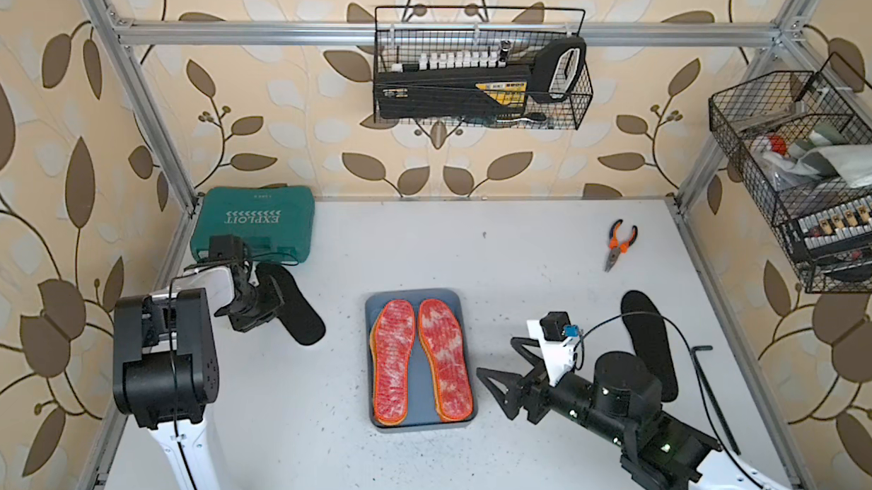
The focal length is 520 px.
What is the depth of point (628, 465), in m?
0.608
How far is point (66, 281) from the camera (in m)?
0.844
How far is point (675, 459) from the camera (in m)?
0.576
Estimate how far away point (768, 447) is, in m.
0.871
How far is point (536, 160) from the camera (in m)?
1.182
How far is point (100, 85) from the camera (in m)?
0.938
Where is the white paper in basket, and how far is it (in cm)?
(856, 164), 65.3 cm
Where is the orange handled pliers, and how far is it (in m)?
(616, 246), 1.128 m
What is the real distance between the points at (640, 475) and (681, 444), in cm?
5.8
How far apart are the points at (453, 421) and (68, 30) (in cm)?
90.4
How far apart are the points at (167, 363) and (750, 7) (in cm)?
107.7
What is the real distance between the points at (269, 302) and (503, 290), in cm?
46.7
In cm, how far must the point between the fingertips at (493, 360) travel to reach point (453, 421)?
17.9
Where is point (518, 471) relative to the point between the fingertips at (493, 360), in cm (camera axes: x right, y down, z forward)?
5.4, 20.0, 8.4
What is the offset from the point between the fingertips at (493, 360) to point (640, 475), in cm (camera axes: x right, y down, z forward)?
13.4, 9.3, -17.8
